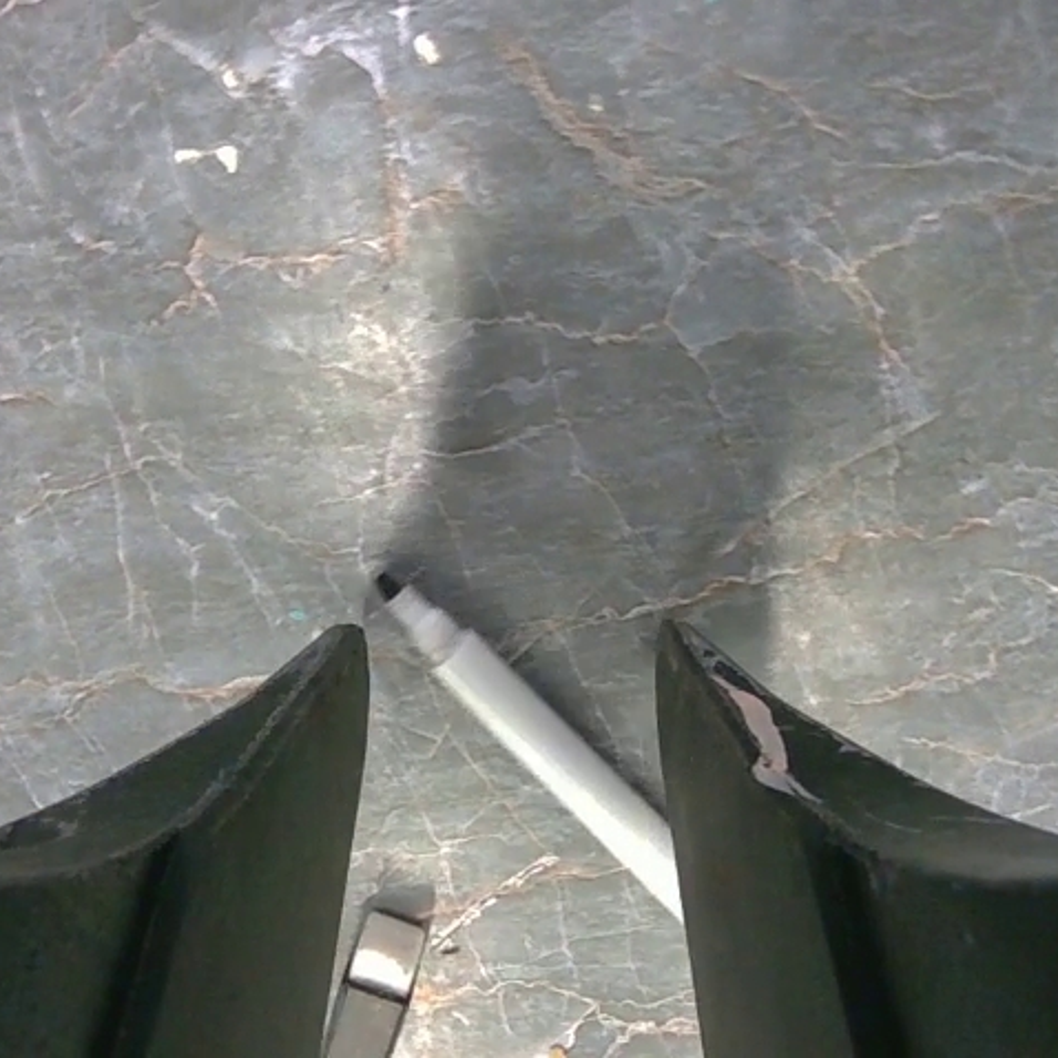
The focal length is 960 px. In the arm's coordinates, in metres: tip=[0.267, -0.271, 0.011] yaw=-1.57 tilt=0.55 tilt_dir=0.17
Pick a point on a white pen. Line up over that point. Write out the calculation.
White pen: at (476, 676)
Spot straight below the gripper: (512, 634)
Gap right in the image ≈ -0.006 m
Gap up in the image ≈ -0.008 m
Image right, in the arm's axes = (cos(yaw), sin(yaw)) = (cos(-1.57), sin(-1.57)) = (0.001, -1.000)
Image up, in the arm's axes = (-sin(yaw), cos(yaw)) = (1.000, 0.001)
Move = gap right · image right + gap up · image up = -0.006 · (0.001, -1.000) + (-0.008) · (1.000, 0.001) = (-0.008, 0.006) m
Target = tip + move = (0.267, -0.271) + (-0.008, 0.006) = (0.259, -0.265) m
Distance to move = √((-0.008)² + 0.006²) = 0.010 m
Already lined up (within 0.02 m)? 0.010 < 0.02, so yes
